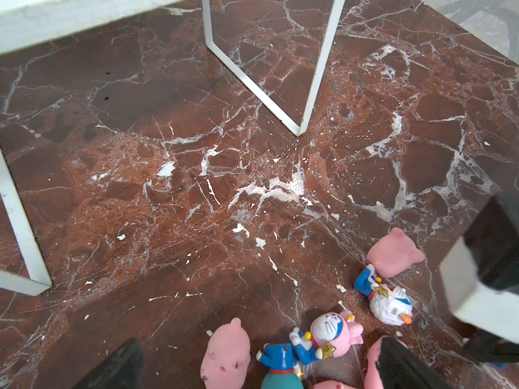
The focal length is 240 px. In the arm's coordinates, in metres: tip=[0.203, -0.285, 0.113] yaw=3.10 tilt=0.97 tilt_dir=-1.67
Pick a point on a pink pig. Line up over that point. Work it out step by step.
Pink pig: at (227, 356)
Going straight down, the gripper lands at: (249, 355)
Error right in the picture ≈ -0.015 m
Error up in the picture ≈ -0.001 m
Picture right, in the arm's axes = (cos(yaw), sin(yaw)) = (cos(3.10), sin(3.10)) = (-0.999, 0.042)
Picture up, in the arm's axes = (-sin(yaw), cos(yaw)) = (-0.042, -0.999)
Move = error right × picture right + error up × picture up = -0.015 × (-0.999, 0.042) + (-0.001) × (-0.042, -0.999) = (0.015, 0.000) m
Goal = tip + move = (0.203, -0.285) + (0.015, 0.000) = (0.218, -0.285) m
Length of the move = √(0.015² + 0.000²) = 0.015 m
Lined up to begin with (within 0.02 m)? 0.015 < 0.02, so yes
